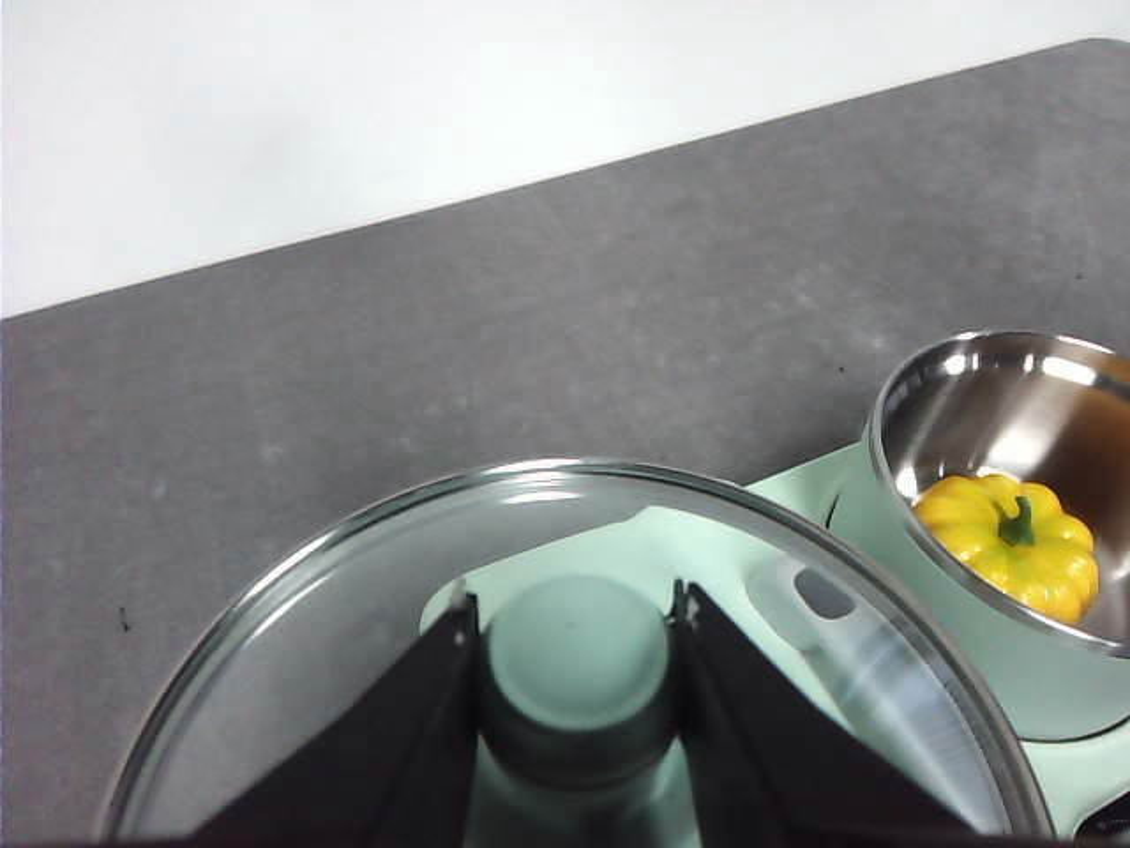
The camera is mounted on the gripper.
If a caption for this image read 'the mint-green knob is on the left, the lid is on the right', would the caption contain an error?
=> yes
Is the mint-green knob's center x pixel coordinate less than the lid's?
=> no
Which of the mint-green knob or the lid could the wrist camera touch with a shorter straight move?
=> the mint-green knob
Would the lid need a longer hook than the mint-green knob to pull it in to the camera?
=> yes
